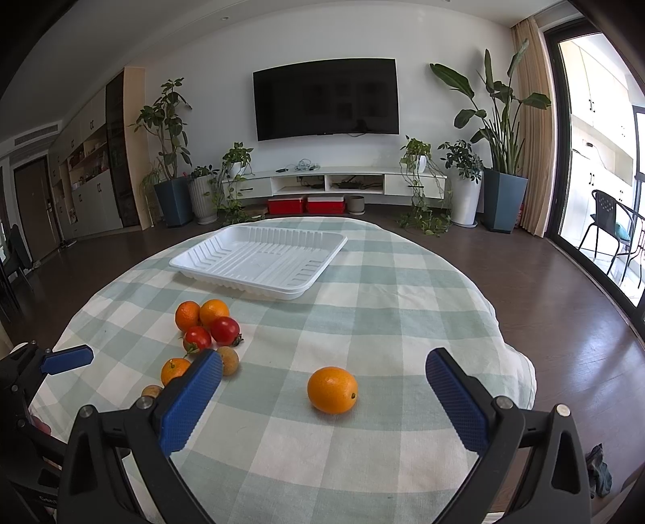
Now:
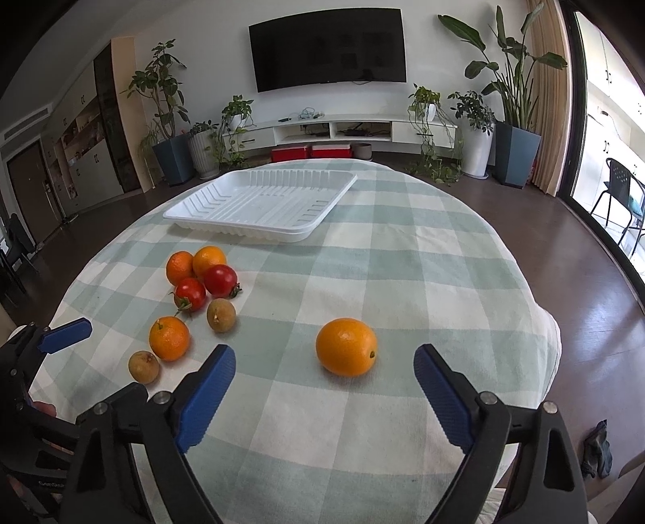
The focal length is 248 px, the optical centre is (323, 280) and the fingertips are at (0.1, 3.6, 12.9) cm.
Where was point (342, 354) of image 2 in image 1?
[328, 395]
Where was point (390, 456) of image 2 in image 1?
[368, 477]
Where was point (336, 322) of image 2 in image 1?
[323, 370]
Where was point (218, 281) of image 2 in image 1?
[223, 331]
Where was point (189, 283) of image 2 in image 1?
[196, 330]
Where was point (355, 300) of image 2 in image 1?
[340, 353]
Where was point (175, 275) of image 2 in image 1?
[184, 323]
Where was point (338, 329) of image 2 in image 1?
[325, 375]
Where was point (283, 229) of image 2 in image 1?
[279, 288]
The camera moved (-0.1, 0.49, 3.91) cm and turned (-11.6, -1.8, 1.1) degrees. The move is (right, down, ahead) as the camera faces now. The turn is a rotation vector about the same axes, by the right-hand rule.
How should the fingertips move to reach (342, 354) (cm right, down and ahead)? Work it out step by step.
Same point in image 1: (328, 395)
Lens distortion: too large to triangulate
Depth by eye ~ 14.4 cm
Right of the camera ~ 1.1 cm
Down from the camera ~ 4.5 cm
Offset = (right, down, depth) - fingertips = (1.1, 4.5, 14.4) - (0.1, 3.6, 12.9) = (1.0, 0.9, 1.5) cm
Between the fingers? maybe
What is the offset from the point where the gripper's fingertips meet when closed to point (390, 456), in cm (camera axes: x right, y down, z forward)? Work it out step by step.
Same point in image 1: (368, 477)
Lens distortion: too large to triangulate
Depth by eye ~ 11.5 cm
Right of the camera ~ 3.9 cm
Down from the camera ~ 10.4 cm
Offset = (right, down, depth) - fingertips = (3.9, 10.4, 11.5) - (0.1, 3.6, 12.9) = (3.8, 6.8, -1.4) cm
Between the fingers? no
